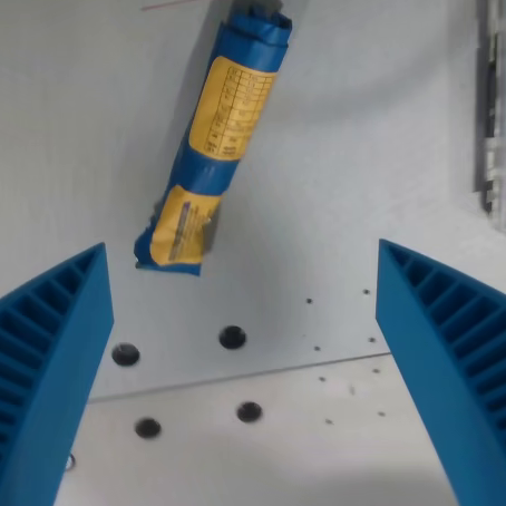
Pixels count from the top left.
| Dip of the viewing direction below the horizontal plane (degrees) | 64 |
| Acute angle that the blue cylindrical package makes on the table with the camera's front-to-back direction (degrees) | 25 |
